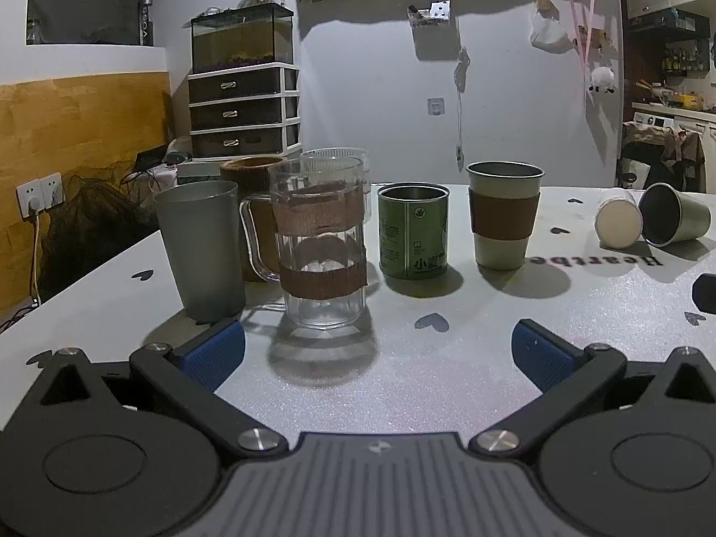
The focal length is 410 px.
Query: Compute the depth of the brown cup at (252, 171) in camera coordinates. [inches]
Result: It's 14.7 inches away.
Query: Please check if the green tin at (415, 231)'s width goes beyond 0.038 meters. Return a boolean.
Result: True
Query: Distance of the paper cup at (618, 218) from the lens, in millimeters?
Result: 441 millimeters.
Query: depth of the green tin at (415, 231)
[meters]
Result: The green tin at (415, 231) sits about 0.393 meters away.
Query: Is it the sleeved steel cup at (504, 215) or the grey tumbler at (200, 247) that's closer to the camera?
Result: Going with the grey tumbler.
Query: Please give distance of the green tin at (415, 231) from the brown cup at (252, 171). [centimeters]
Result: Just about 16.7 centimeters.
